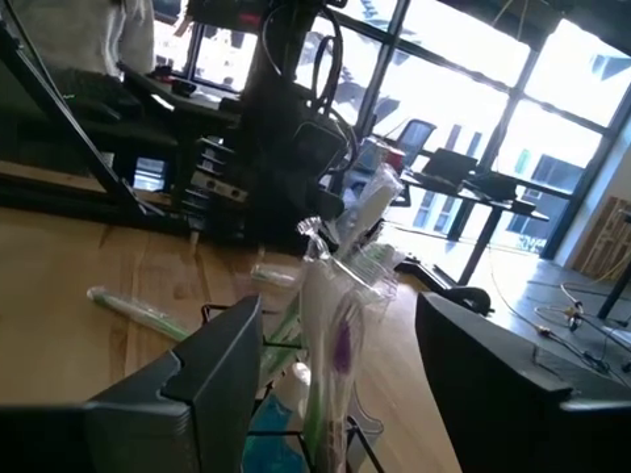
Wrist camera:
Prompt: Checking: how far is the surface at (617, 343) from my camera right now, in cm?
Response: About 314.2 centimetres

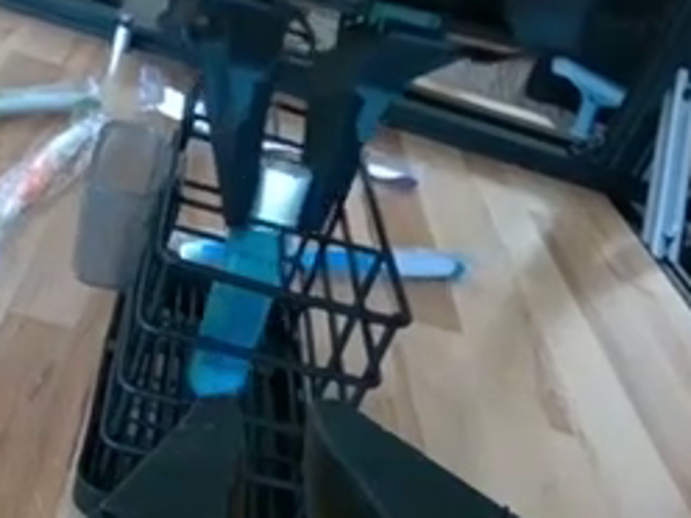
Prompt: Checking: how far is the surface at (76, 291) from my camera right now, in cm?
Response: About 38.9 centimetres

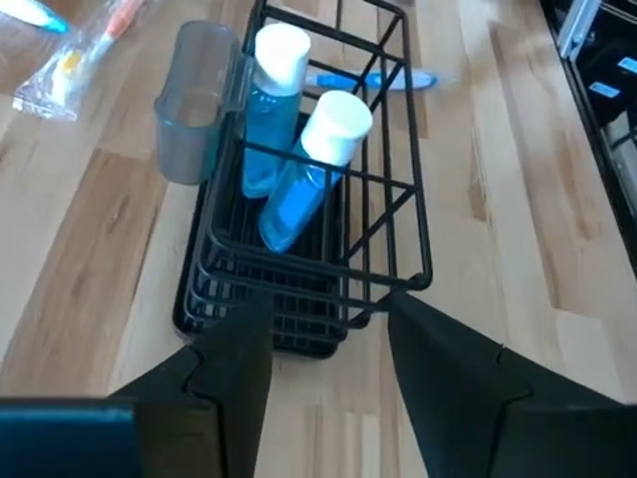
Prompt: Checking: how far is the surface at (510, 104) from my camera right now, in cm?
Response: About 41.3 centimetres

